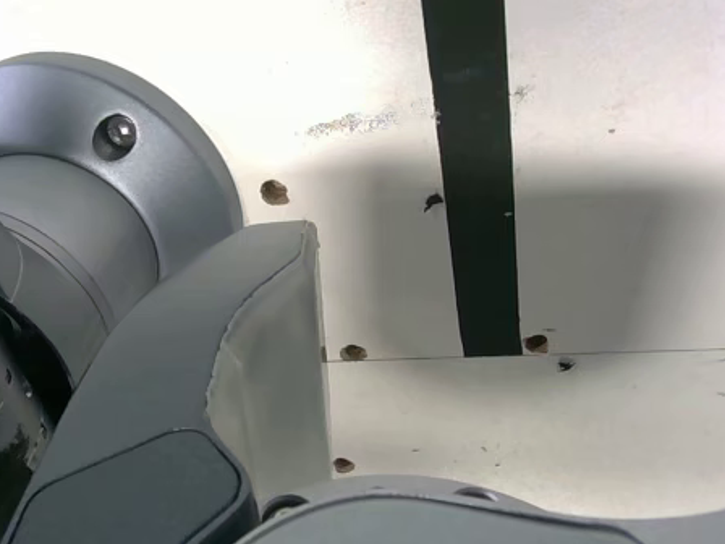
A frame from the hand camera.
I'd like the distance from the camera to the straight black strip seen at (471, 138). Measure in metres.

0.182 m, roughly.

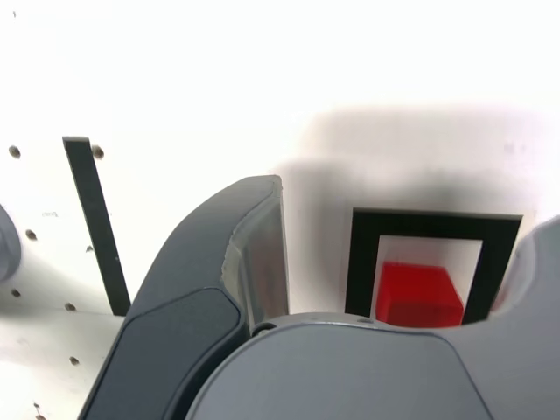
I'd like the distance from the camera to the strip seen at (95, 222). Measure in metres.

0.249 m, roughly.

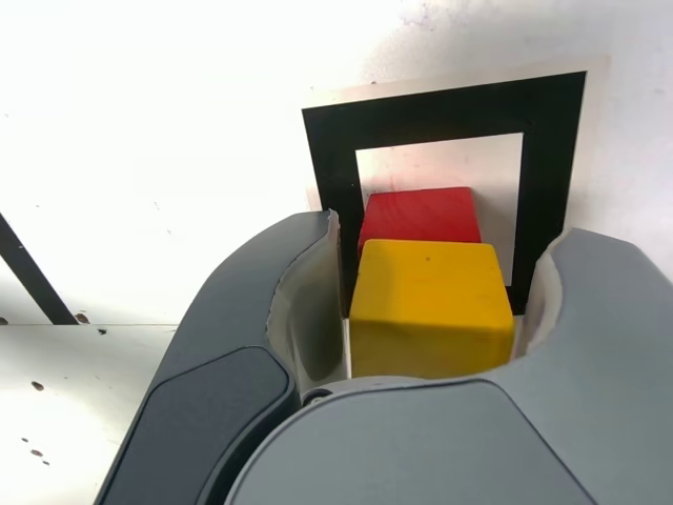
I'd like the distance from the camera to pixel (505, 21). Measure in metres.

0.128 m, roughly.

